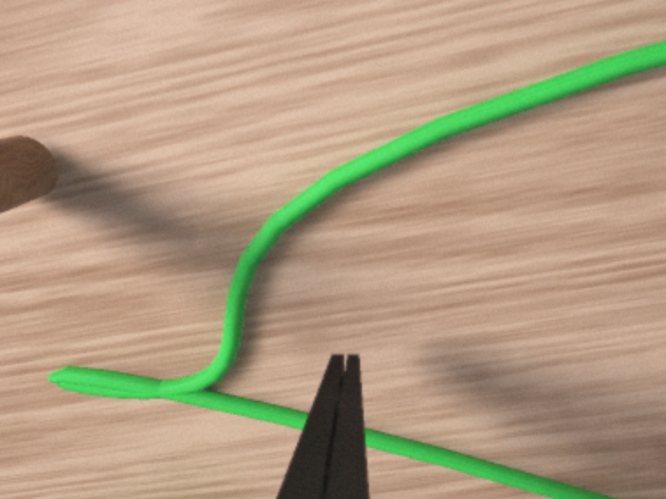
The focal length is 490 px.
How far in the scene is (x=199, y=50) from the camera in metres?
0.142

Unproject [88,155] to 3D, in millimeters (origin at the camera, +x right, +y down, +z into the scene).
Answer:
(-75, -29, 157)

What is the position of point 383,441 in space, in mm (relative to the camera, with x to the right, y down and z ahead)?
(19, 70, 180)

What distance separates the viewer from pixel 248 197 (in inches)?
6.16

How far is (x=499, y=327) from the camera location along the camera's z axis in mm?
164

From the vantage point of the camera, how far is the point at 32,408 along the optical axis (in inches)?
7.82

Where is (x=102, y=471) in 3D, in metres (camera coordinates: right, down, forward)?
(-0.092, 0.090, 0.207)

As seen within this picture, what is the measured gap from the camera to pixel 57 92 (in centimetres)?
15.1

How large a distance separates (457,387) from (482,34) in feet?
0.384

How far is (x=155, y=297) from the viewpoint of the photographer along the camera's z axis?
17.4cm

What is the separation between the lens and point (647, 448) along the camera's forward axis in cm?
17.6

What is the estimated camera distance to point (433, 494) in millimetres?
194

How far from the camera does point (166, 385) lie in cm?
18.1

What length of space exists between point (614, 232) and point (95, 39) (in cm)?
16.5
